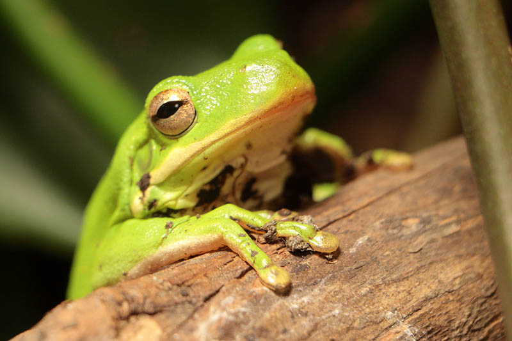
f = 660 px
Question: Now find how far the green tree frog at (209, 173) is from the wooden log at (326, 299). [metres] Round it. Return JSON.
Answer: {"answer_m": 0.03}

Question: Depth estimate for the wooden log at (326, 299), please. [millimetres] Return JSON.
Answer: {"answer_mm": 93}

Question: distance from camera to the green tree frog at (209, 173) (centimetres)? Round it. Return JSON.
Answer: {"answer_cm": 11}

